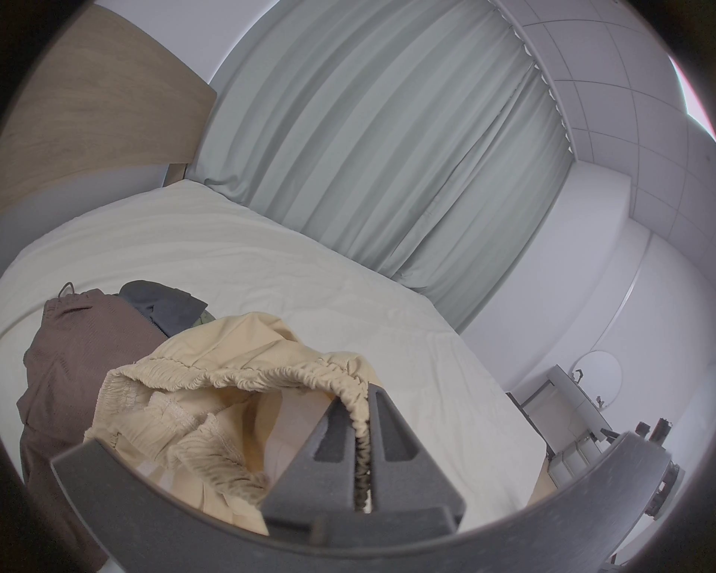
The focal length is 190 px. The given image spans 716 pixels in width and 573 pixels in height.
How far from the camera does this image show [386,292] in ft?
3.634

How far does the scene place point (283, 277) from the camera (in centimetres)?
58.4

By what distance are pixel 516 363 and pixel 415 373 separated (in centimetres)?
172.8

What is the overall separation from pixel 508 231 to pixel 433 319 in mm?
1207

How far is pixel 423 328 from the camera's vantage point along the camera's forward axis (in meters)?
0.951

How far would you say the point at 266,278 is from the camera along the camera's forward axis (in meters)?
0.522

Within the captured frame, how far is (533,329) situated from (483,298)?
618mm

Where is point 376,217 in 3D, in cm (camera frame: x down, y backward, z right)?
(-44.6, -119.7, 12.0)

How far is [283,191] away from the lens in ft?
3.215

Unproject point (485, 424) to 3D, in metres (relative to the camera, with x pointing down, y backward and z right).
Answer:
(0.475, -0.500, 0.441)

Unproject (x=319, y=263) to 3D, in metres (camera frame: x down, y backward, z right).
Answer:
(-0.105, -0.872, -0.175)

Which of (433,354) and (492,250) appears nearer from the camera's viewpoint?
(433,354)

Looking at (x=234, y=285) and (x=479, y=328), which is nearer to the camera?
(x=234, y=285)

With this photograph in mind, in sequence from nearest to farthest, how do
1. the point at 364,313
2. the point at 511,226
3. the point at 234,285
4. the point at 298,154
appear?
the point at 234,285
the point at 364,313
the point at 298,154
the point at 511,226

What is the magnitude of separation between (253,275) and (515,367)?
88.24 inches

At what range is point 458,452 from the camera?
0.353 metres

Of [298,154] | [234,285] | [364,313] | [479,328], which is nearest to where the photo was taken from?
[234,285]

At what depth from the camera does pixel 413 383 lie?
0.513 meters

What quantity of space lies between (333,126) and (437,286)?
1.438 meters

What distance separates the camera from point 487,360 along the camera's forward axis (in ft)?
5.618

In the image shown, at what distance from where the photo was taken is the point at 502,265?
1695 mm

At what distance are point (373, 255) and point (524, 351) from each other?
1745mm

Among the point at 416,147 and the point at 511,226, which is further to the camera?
the point at 511,226
